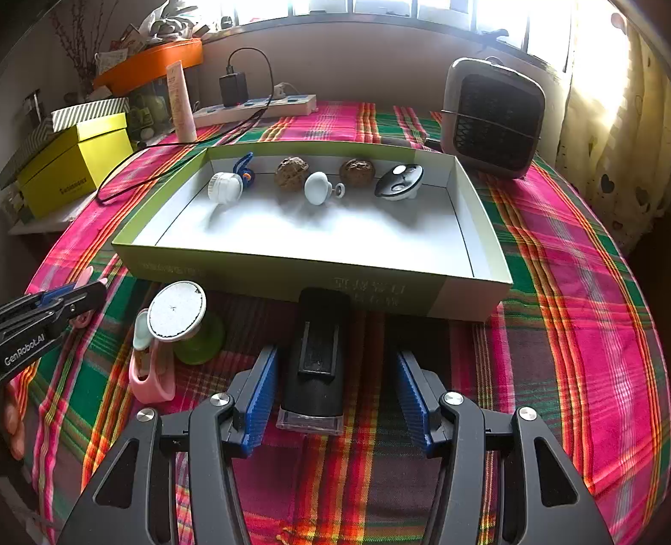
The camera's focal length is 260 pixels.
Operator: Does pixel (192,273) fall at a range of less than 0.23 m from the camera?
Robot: Yes
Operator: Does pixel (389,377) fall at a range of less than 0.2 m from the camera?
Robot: Yes
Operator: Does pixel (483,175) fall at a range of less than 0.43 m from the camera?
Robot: Yes
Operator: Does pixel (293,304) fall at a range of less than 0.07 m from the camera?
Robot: No
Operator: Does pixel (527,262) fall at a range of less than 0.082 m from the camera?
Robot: No
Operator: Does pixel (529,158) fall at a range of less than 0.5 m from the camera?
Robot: Yes
